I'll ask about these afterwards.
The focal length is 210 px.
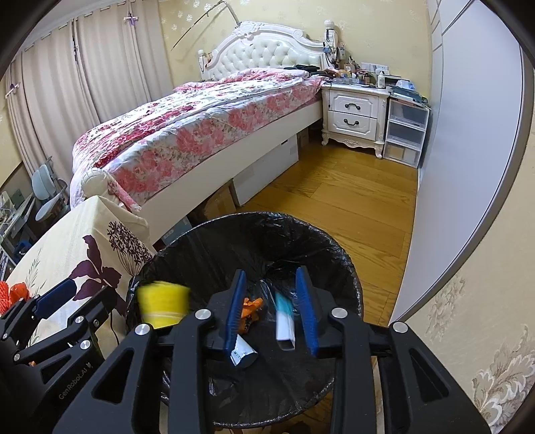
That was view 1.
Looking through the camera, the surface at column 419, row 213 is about 84 centimeters away.
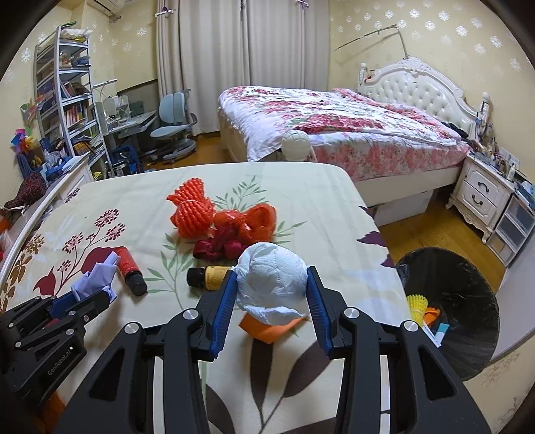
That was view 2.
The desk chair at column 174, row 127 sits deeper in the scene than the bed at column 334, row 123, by 133 centimeters.
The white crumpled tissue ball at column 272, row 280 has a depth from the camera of 11 centimeters.
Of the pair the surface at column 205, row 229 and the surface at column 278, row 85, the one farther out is the surface at column 278, row 85.
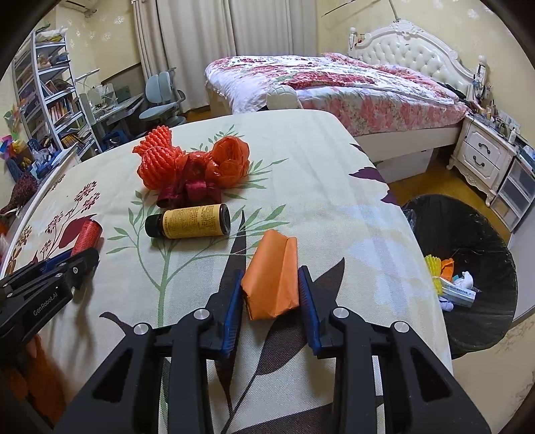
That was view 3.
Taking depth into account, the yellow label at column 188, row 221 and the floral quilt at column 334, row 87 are 71 centimeters apart.
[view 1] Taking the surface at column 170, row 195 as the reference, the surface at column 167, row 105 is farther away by 24 centimeters.
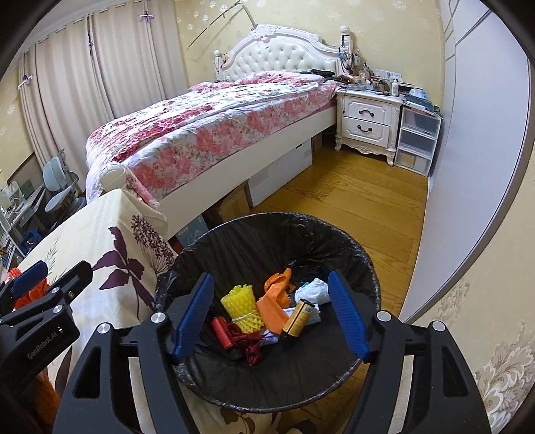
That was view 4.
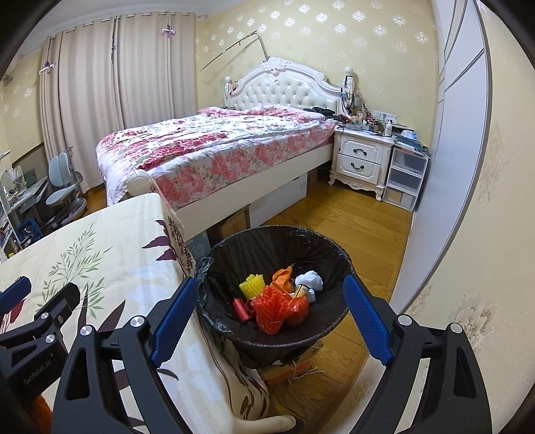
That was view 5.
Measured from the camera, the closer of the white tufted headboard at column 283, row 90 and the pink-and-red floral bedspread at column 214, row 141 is the pink-and-red floral bedspread.
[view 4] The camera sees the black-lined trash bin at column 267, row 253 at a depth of 33 centimeters.
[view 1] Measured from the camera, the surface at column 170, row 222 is 78 centimeters away.
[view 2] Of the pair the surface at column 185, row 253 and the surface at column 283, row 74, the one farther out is the surface at column 283, row 74.
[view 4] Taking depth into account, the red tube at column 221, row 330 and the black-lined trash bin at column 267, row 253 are 14 centimeters apart.
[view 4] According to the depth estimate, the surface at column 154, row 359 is 5 centimeters from the camera.
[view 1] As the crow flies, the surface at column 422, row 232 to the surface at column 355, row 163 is 90 centimeters.
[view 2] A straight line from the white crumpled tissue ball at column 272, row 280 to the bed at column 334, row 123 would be 75 centimeters long.
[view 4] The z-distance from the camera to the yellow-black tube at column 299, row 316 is 25 centimeters.
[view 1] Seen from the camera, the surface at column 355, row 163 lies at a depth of 141 centimeters.
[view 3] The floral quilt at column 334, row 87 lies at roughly 58 centimeters from the camera.
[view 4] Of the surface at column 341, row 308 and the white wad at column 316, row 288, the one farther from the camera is the white wad at column 316, row 288.
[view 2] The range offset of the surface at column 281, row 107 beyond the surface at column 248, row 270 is 79 centimeters.
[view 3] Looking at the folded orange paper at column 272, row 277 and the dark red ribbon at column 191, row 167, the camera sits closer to the folded orange paper.
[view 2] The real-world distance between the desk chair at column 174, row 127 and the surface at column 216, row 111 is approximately 73 centimeters.
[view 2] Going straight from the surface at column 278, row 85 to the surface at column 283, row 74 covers 20 centimeters.
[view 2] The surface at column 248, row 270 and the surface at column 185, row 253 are 14 centimeters apart.
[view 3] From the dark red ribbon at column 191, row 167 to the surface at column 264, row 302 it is 13 centimeters.
